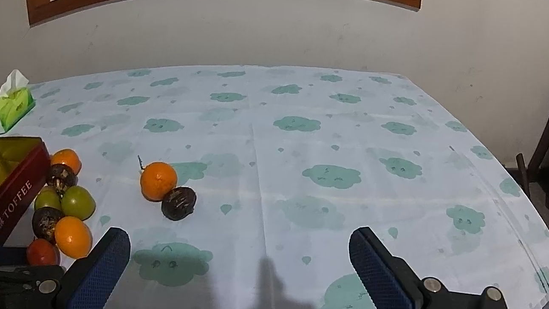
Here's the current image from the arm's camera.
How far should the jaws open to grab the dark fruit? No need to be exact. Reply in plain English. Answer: Width-wise, the dark fruit comes in at 4 centimetres.
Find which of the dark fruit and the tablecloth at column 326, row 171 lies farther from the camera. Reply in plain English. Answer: As for the dark fruit and the tablecloth, the farther away is the tablecloth.
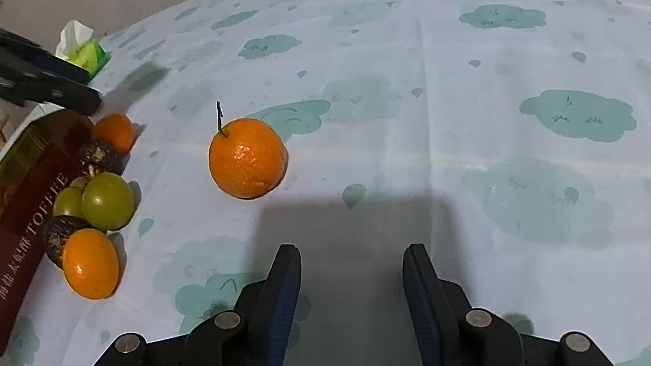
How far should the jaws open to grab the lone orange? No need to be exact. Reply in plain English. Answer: Width-wise, the lone orange comes in at 4 centimetres.
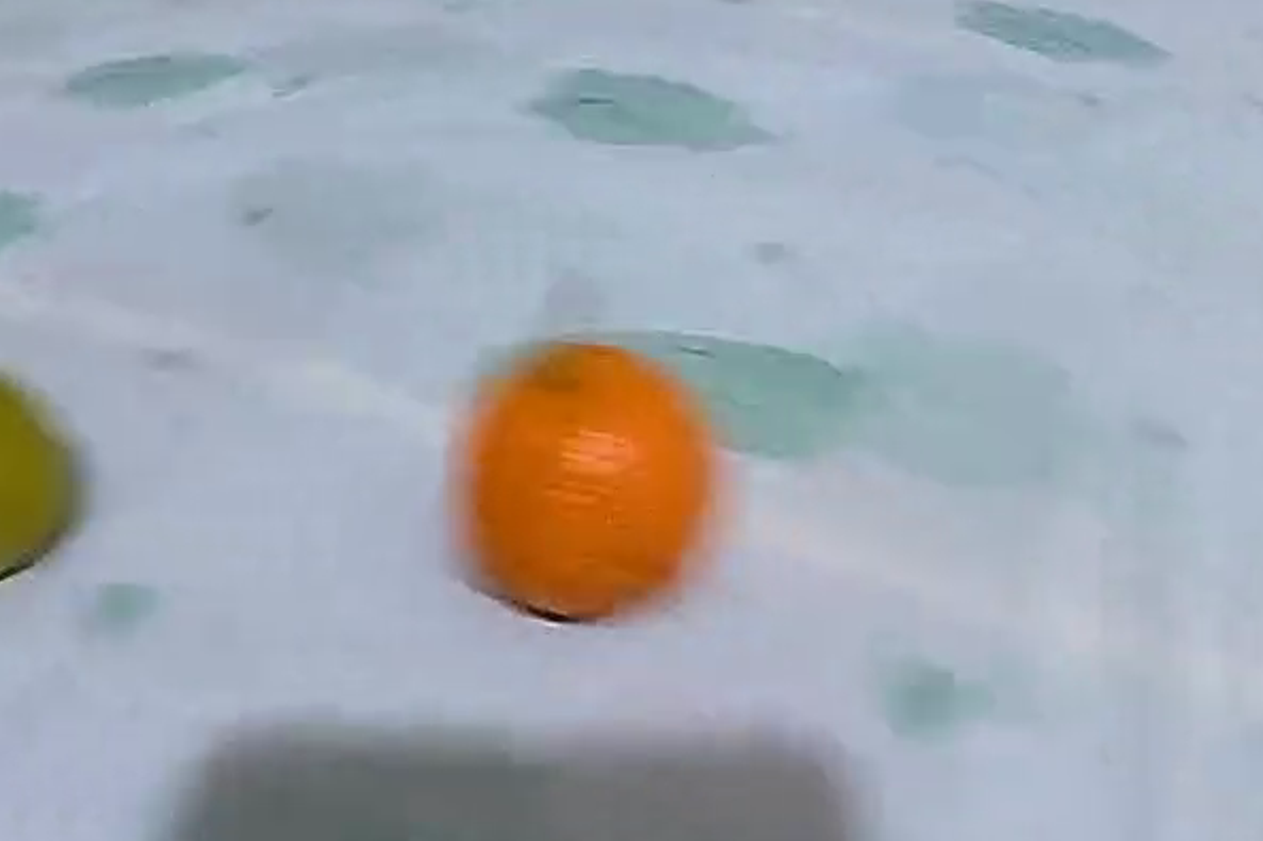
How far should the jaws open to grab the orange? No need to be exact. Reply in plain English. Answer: Width-wise, the orange comes in at 4 centimetres.
